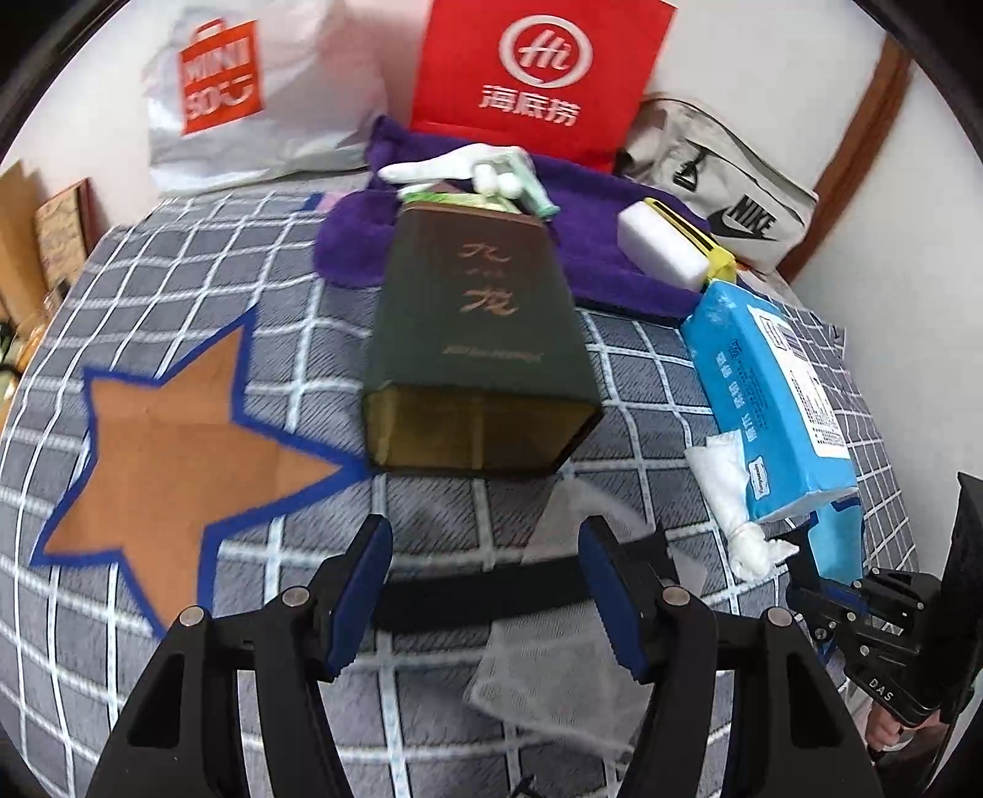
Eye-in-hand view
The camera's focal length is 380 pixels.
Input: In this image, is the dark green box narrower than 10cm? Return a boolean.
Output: True
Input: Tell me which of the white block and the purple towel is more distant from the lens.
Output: The purple towel.
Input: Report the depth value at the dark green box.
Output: 12.2cm.
